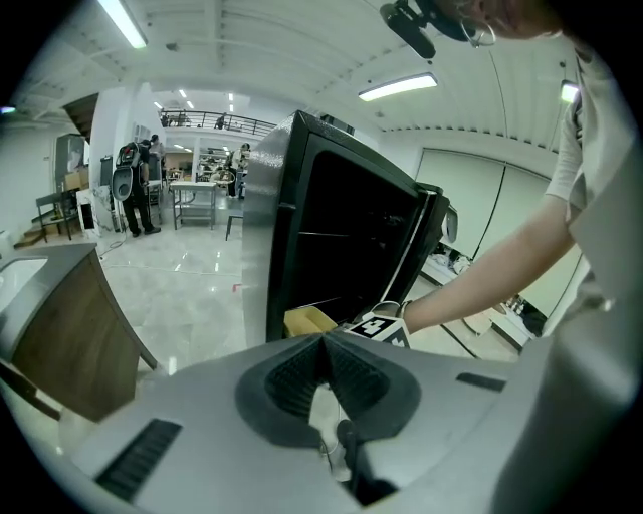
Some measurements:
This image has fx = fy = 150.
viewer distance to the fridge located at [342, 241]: 405 mm
